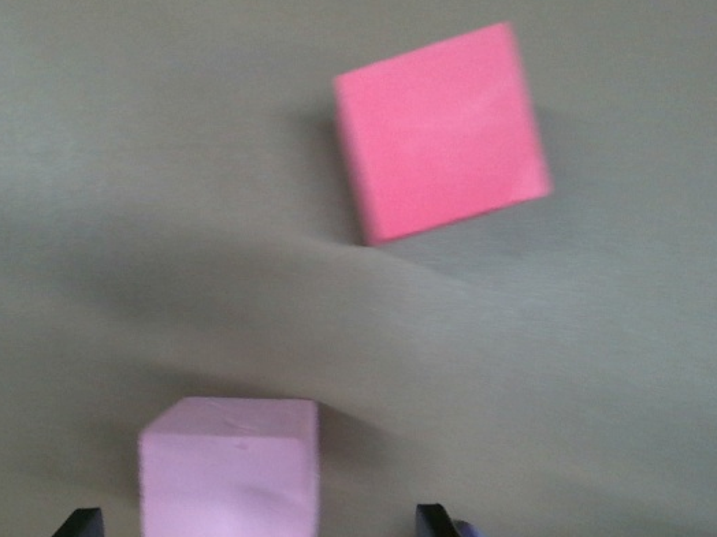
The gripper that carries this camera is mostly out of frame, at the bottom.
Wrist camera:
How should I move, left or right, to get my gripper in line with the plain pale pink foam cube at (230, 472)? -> Left.
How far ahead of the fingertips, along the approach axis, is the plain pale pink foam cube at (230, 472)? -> 3.2 cm.
